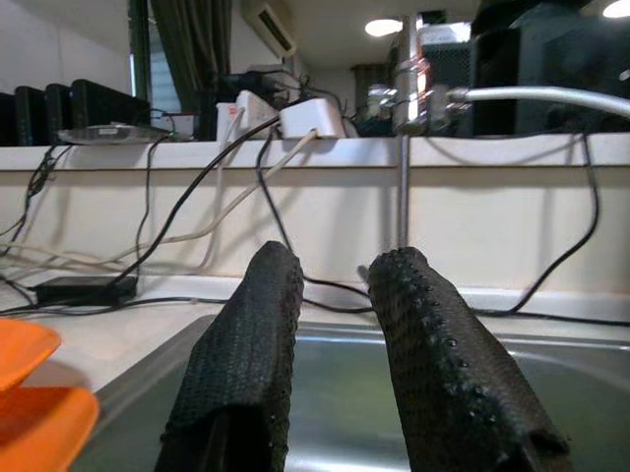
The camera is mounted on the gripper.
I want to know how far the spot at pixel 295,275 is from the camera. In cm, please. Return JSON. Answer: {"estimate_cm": 9.7}
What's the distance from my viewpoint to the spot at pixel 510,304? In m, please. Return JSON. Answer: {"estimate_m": 0.515}
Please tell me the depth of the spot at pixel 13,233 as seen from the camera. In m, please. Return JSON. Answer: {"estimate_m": 0.663}
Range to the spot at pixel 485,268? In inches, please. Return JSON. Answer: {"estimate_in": 20.8}
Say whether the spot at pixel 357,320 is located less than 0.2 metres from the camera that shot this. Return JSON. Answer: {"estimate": false}
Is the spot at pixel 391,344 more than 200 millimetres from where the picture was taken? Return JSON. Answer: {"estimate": false}
